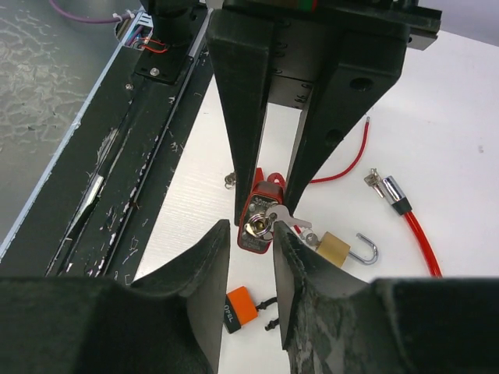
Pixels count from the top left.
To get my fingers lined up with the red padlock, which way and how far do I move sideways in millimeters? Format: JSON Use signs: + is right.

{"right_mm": 9}

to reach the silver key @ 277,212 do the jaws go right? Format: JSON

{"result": true}

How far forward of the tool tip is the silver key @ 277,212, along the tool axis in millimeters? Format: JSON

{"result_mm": 11}

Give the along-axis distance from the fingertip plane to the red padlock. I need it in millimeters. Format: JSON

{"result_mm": 19}

